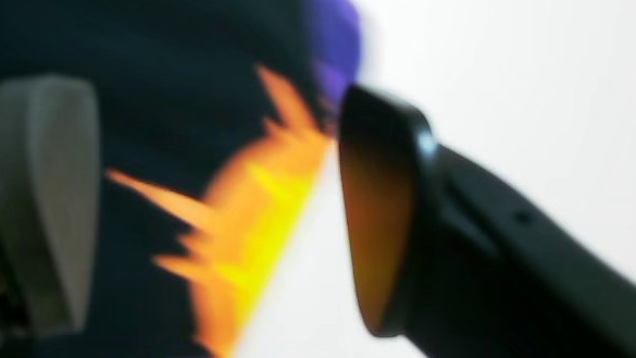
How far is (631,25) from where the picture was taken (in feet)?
1.135

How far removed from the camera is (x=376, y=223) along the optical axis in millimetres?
99

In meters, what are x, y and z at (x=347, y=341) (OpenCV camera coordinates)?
(0.010, 0.063, 0.237)

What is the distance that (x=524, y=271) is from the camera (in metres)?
0.073

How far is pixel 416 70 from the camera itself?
275 millimetres

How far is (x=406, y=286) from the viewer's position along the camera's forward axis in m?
0.092

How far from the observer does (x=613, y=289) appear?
0.231ft

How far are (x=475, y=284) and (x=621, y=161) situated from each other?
27.3cm

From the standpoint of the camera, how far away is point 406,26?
0.277 m

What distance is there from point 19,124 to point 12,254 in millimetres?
19

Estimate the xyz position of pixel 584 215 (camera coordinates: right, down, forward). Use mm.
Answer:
(121, 17, 304)

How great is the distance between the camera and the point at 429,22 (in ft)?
0.930

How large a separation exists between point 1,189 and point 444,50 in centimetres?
23.8

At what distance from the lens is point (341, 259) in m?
0.241

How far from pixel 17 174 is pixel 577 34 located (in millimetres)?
310

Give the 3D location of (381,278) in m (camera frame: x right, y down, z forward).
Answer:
(0.009, 0.015, 0.096)

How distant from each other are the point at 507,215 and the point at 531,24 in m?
0.256
